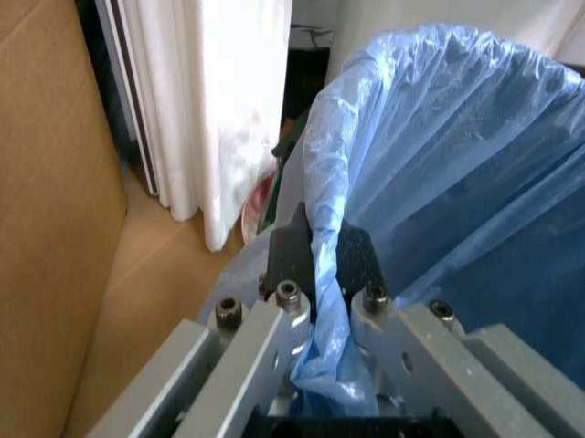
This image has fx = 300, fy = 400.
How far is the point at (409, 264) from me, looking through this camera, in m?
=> 0.238
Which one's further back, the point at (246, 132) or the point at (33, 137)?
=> point at (246, 132)
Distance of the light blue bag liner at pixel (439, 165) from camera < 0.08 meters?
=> no
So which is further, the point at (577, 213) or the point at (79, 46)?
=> point at (79, 46)
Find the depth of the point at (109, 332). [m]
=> 0.458
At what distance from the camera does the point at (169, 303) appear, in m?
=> 0.495
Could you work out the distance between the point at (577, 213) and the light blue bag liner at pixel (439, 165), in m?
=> 0.086
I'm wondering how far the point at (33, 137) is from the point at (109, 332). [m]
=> 0.249
